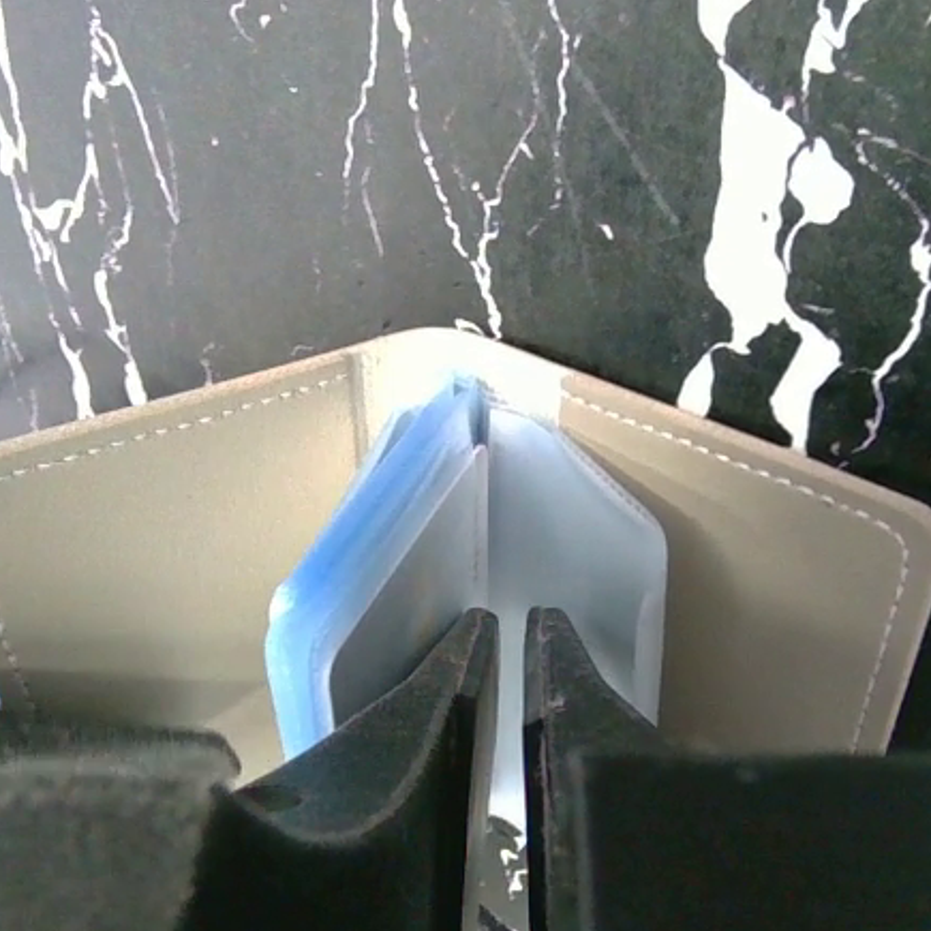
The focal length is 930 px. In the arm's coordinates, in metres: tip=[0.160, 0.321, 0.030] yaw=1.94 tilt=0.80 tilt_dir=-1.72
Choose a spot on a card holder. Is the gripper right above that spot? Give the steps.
Card holder: at (123, 525)
Where the gripper would land: (569, 588)
Gap right in the picture ≈ -0.029 m
Gap up in the picture ≈ 0.026 m
Picture right, in the arm's axes = (cos(yaw), sin(yaw)) = (cos(1.94), sin(1.94)) = (-0.361, 0.933)
Picture up, in the arm's axes = (-sin(yaw), cos(yaw)) = (-0.933, -0.361)
Move = gap right · picture right + gap up · picture up = -0.029 · (-0.361, 0.933) + 0.026 · (-0.933, -0.361) = (-0.014, -0.036) m
Target = tip + move = (0.160, 0.321) + (-0.014, -0.036) = (0.146, 0.285) m
Distance to move = √((-0.014)² + (-0.036)²) = 0.039 m
Lined up (within 0.02 m)? 0.039 ≥ 0.02, so no
